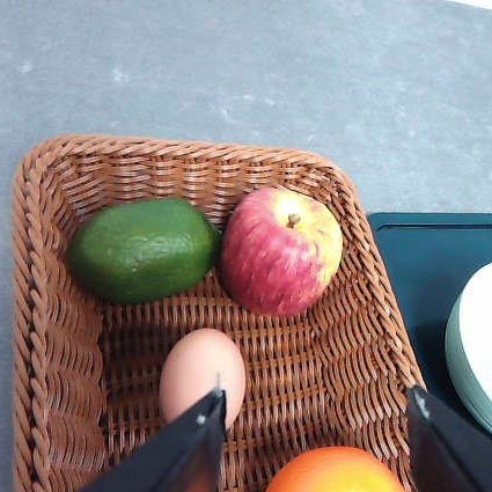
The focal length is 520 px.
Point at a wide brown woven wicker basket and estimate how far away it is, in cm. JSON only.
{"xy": [46, 349], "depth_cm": 23.7}
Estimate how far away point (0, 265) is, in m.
0.31
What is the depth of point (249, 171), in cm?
34.3
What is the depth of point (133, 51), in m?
0.44
